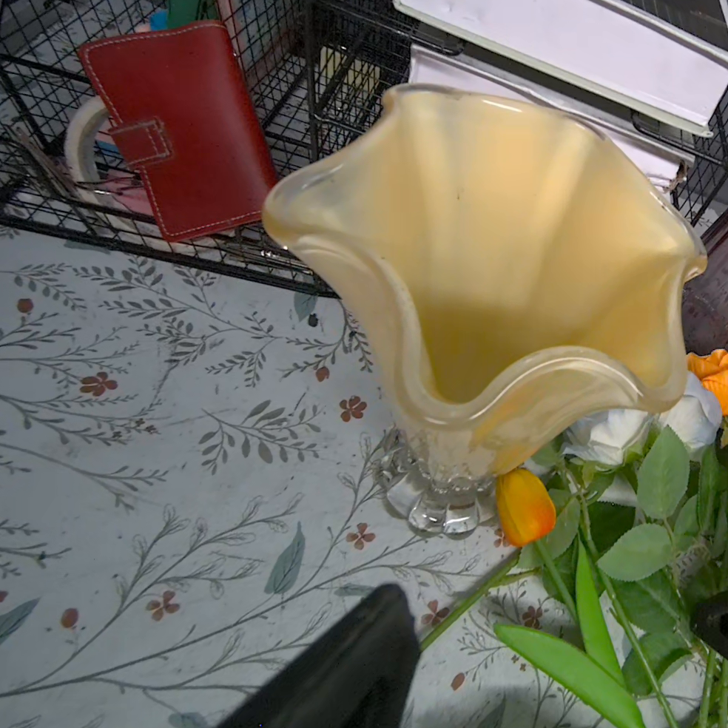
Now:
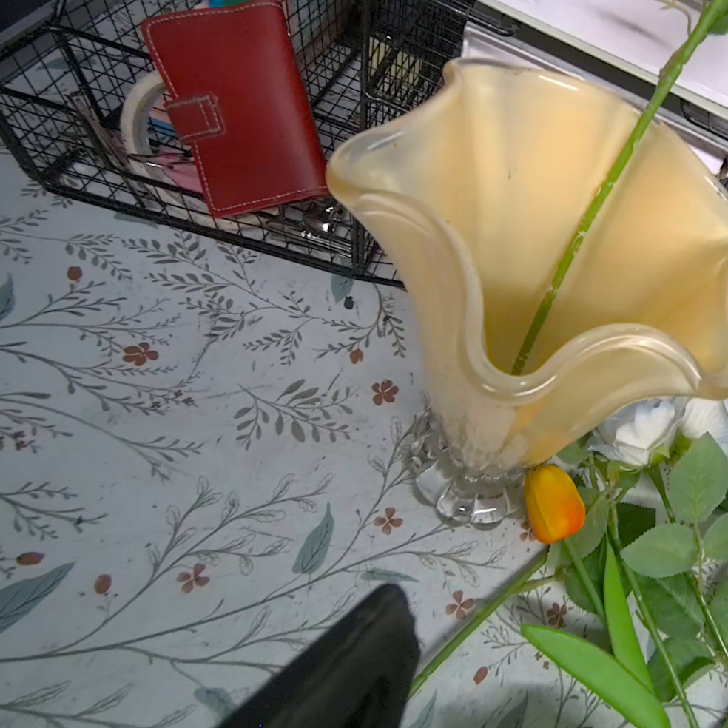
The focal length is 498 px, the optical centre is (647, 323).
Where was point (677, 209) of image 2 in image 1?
[624, 223]
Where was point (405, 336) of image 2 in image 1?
[371, 351]
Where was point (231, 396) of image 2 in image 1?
[194, 421]
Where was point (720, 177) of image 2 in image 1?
[673, 184]
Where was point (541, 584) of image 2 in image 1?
[514, 582]
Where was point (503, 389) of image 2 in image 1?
[443, 418]
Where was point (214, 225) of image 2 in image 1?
[170, 248]
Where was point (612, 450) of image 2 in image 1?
[587, 451]
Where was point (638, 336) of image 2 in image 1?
[577, 358]
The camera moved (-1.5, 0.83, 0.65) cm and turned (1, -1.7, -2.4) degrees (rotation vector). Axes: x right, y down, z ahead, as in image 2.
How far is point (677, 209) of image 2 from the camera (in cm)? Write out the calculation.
Match in image 1: (624, 223)
Lens distortion: small
Without the rotation = (624, 223) rotated by (-1, 1.7, 2.4) degrees = (643, 232)
Shift in x = 643 - 677 = -34 px
Pixels from centre = 643 - 647 = -4 px
Depth = (focal length * move right - pixels from centre * move ahead) / shift = (498 * (-1.5) - (-4) * 0.65) / (-34) = (-747 - (-2.6)) / (-34) = -744.4 / (-34) = 21.9 cm
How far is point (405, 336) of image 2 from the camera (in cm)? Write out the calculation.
Match in image 1: (371, 351)
Lens distortion: small
Without the rotation = (371, 351) rotated by (-1, 1.7, 2.4) degrees = (389, 348)
Shift in x = 389 - 405 = -16 px
Pixels from centre = 389 - 647 = -258 px
Depth = (focal length * move right - pixels from centre * move ahead) / shift = (498 * (-1.5) - (-258) * 0.65) / (-16) = (-747 - (-167.7)) / (-16) = -579.3 / (-16) = 36.2 cm
